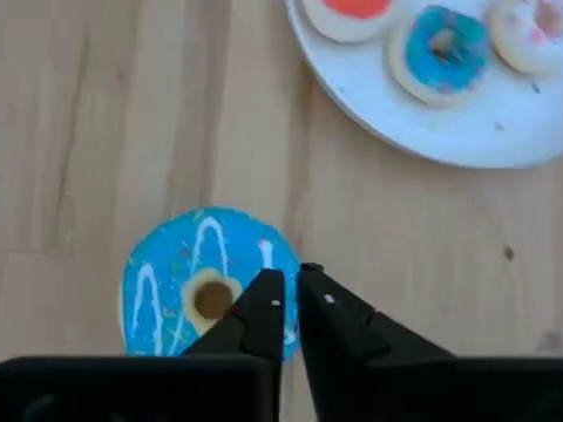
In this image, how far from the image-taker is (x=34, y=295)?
0.547ft

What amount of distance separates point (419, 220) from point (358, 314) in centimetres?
14.7

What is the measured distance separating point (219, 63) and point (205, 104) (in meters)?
0.024

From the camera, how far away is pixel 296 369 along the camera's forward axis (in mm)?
184

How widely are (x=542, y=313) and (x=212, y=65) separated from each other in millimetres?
219

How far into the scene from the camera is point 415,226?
0.671 feet

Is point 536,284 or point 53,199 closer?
point 53,199

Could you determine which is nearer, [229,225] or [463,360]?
[463,360]

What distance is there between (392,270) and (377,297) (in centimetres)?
1.6

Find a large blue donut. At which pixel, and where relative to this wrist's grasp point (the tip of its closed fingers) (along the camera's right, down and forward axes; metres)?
[170,298], offset (-0.048, 0.017, 0.043)

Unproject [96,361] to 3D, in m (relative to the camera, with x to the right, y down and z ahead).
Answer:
(-0.017, 0.014, 0.034)

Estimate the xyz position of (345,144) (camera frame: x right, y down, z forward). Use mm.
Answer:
(33, -35, 203)

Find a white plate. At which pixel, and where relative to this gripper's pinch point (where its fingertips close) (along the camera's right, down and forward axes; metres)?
[462,117], offset (0.096, -0.070, 0.104)

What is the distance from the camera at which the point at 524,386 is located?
3.5 centimetres

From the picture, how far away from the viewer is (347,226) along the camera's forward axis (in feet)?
0.649

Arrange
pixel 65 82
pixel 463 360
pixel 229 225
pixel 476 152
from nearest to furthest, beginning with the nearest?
pixel 463 360, pixel 229 225, pixel 65 82, pixel 476 152

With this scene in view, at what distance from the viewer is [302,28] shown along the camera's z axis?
18.4 cm

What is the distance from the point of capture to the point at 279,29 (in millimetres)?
204

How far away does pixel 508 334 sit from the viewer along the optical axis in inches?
8.08
